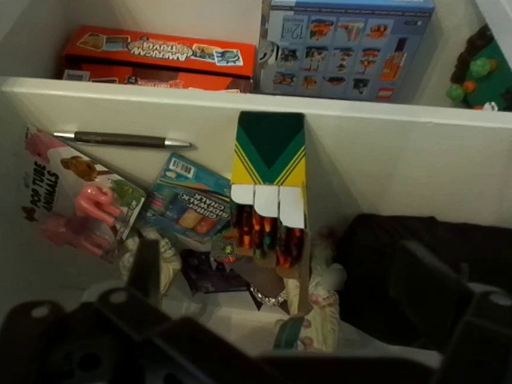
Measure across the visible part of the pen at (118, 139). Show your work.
Actual span ~ 14.0 cm
Endpoints: (52, 135), (192, 144)
Span in the image = sqrt((192 - 52)**2 + (144 - 135)**2) = 140 px
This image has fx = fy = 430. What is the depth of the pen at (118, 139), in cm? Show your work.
Depth = focal length * actual span / span in the image = 430 * 14.0 / 140 = 43.0 cm
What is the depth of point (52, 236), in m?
0.515
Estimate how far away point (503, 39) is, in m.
0.419
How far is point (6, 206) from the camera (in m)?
0.540
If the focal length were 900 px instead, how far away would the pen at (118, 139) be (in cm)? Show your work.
Depth = focal length * actual span / span in the image = 900 * 14.0 / 140 = 90.0 cm
